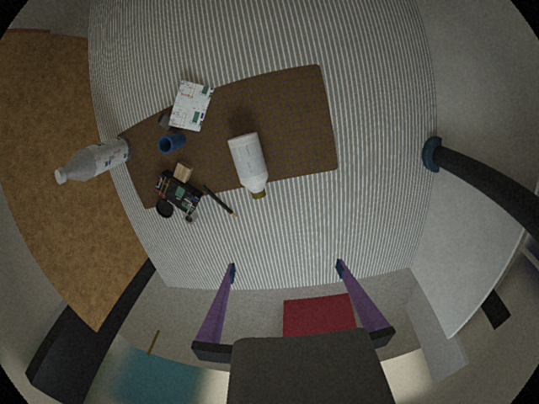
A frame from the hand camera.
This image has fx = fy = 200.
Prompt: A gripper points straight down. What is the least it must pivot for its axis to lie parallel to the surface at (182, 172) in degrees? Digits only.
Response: 89

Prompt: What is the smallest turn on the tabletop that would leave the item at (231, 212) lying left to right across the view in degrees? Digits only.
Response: 46

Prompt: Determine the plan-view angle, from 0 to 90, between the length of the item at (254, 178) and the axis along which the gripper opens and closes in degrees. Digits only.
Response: 77

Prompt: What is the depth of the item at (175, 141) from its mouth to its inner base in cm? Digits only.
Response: 5.7

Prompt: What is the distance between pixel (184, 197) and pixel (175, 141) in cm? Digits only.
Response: 13.0

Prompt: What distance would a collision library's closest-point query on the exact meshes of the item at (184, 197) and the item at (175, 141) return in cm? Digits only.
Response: 6.5

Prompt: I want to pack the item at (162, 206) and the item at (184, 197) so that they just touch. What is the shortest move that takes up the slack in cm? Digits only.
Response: 2.2

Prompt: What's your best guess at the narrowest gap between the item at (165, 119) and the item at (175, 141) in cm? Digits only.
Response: 1.5

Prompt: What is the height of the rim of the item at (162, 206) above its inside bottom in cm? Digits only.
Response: 0.7

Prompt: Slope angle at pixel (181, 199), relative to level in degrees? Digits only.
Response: 0

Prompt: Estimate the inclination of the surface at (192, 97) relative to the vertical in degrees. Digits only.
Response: 59

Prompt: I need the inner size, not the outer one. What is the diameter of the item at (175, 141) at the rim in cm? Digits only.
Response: 2.9

